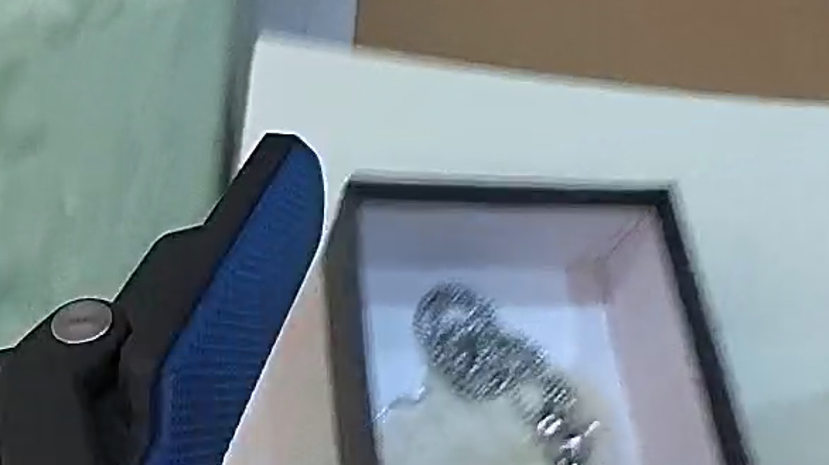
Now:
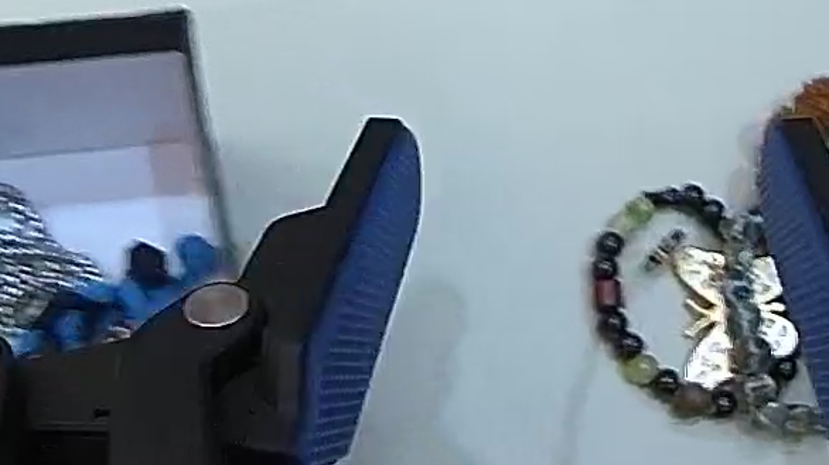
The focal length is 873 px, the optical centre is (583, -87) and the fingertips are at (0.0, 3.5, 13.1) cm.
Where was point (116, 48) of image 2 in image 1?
[574, 206]
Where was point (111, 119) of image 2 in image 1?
[547, 251]
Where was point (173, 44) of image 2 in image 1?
[629, 211]
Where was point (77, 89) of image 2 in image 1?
[528, 228]
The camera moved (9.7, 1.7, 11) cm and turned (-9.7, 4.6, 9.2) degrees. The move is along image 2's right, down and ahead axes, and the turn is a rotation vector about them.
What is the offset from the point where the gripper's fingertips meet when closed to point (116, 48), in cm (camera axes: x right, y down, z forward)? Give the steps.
Match in image 1: (574, 206)
Lens distortion: too large to triangulate
Depth by eye ≈ 16.5 cm
Right of the camera ≈ -9.9 cm
Down from the camera ≈ 2.9 cm
From the fingertips = (right, down, depth) - fingertips = (-9.9, 2.9, 16.5) - (0.0, 3.5, 13.1) = (-9.9, -0.6, 3.4) cm
Between the fingers? no
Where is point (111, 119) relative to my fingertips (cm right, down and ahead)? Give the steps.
Match in image 1: (547, 251)
Lens distortion: too large to triangulate
Depth by eye ≈ 18.1 cm
Right of the camera ≈ -11.2 cm
Down from the camera ≈ 4.9 cm
From the fingertips = (right, down, depth) - fingertips = (-11.2, 4.9, 18.1) - (0.0, 3.5, 13.1) = (-11.2, 1.4, 5.0) cm
Between the fingers? no
